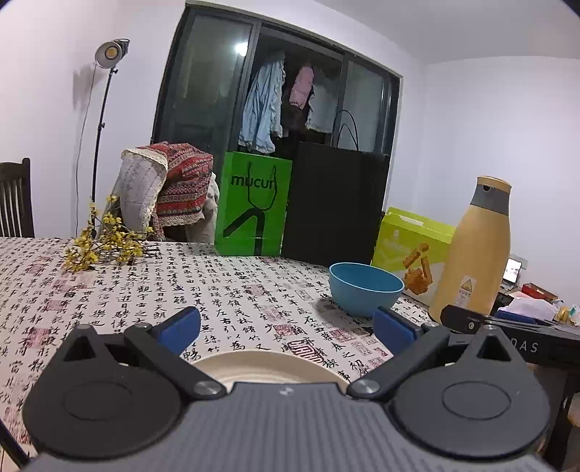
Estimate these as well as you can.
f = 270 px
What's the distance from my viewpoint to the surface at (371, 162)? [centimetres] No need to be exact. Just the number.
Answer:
68
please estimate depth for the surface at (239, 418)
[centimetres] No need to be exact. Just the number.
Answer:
5
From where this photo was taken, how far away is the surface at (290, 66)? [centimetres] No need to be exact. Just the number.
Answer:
263
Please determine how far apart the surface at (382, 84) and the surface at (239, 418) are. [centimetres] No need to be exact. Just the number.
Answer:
331
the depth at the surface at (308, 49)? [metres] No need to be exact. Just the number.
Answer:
2.28
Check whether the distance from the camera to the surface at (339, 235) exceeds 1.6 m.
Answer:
No
